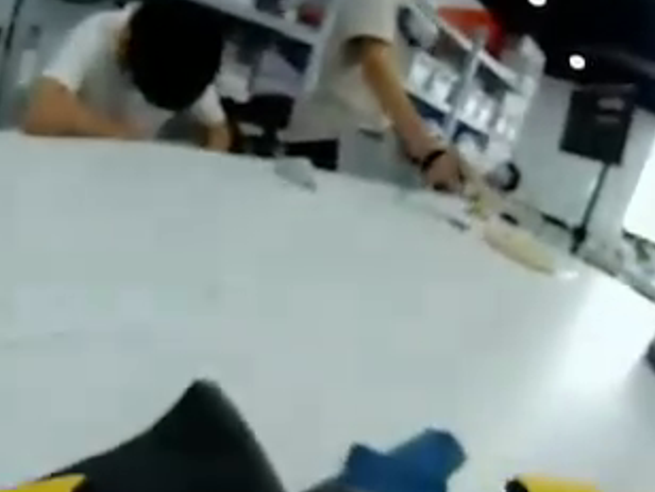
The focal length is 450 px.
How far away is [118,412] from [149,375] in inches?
1.72

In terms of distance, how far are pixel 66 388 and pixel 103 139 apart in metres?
0.699

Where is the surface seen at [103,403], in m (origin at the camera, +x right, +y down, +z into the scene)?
(-0.130, 0.089, 0.228)

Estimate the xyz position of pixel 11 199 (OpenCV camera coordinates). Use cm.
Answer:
(-34.5, -6.0, 40.9)

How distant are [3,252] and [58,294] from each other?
0.081 meters

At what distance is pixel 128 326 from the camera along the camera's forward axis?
30.6 cm

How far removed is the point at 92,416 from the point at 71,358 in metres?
0.052

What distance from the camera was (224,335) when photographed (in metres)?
0.352

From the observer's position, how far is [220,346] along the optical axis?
335mm

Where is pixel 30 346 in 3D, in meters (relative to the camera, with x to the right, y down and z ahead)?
(-0.189, 0.060, 0.239)

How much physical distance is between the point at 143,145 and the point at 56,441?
77.4 centimetres

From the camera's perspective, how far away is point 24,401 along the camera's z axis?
198 millimetres

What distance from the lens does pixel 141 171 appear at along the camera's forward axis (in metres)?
0.687

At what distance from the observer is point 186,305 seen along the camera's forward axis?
0.369 m

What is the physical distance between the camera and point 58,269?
1.091 ft

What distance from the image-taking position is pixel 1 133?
604 millimetres

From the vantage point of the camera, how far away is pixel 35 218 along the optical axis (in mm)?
395

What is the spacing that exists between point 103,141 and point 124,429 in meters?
0.712
